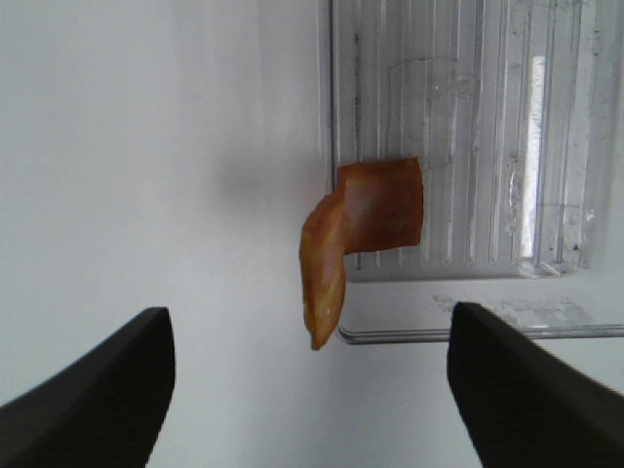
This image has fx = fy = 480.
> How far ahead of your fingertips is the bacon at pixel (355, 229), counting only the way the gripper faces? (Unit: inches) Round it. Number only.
4
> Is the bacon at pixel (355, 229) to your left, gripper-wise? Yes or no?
no
